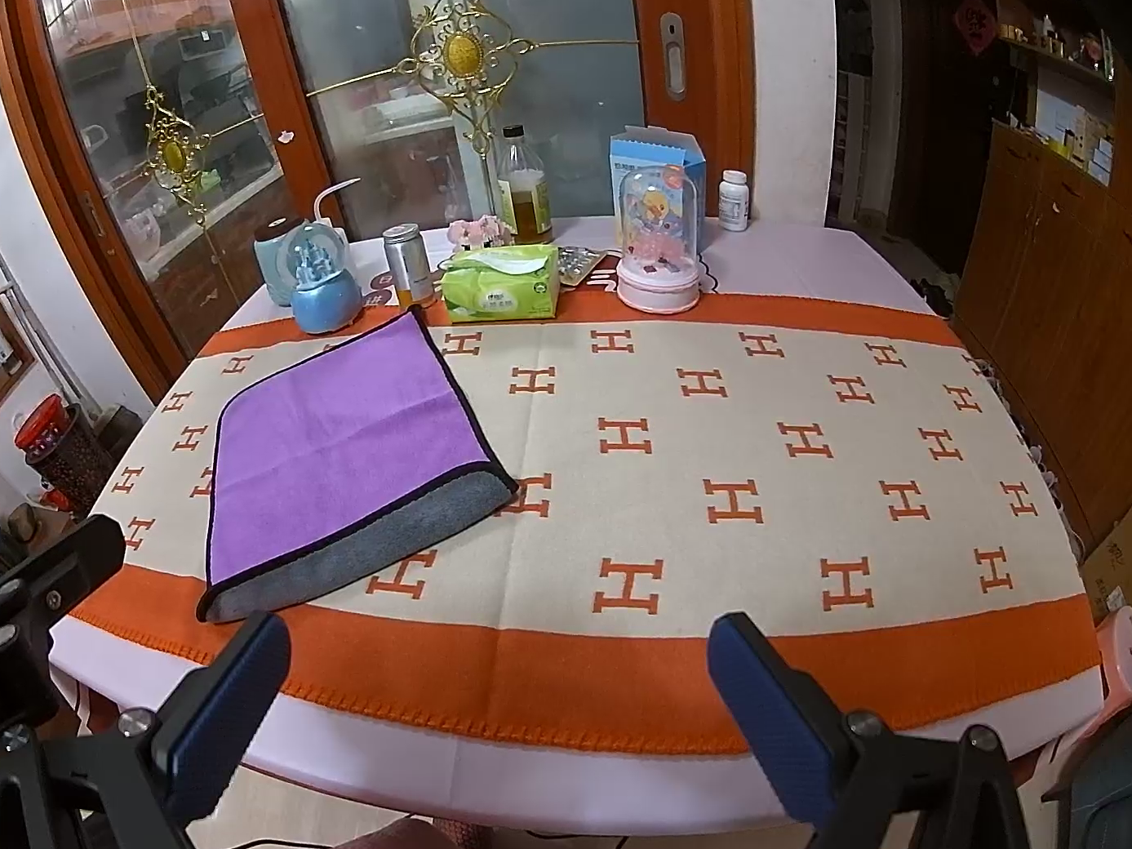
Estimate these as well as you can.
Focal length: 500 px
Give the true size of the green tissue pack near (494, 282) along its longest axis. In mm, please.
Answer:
142
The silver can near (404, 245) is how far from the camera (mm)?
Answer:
593
